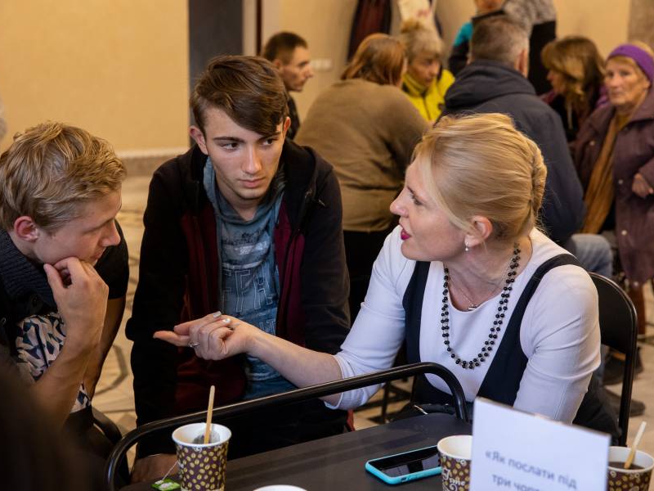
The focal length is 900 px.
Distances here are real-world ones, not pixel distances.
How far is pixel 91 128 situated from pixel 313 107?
5067 mm

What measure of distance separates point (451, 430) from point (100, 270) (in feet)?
2.83

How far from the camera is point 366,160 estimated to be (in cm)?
360

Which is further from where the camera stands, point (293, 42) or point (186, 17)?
point (186, 17)

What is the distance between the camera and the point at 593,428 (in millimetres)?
1855

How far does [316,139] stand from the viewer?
3.71m

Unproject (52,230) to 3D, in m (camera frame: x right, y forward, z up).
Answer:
(-0.54, 1.77, 0.03)

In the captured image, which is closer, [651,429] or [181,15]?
[651,429]

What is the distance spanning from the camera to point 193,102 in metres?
2.20

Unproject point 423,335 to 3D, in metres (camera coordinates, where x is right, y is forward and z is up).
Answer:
(0.20, 1.85, -0.18)

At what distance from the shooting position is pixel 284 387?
7.33 feet

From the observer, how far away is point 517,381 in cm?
176

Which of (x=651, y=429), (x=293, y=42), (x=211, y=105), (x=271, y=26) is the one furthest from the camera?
(x=271, y=26)

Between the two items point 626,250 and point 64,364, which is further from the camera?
point 626,250

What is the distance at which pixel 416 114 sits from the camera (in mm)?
3616

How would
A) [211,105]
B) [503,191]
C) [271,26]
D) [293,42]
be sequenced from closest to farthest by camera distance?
[503,191], [211,105], [293,42], [271,26]

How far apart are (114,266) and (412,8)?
18.0 ft

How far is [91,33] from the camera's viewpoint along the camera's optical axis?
8.19 m

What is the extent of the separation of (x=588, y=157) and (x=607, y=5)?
2.80 m

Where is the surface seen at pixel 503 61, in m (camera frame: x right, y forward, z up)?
(0.70, 3.60, 0.73)

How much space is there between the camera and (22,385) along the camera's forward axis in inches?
20.1

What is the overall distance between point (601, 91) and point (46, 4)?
5150mm

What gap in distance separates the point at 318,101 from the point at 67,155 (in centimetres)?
210
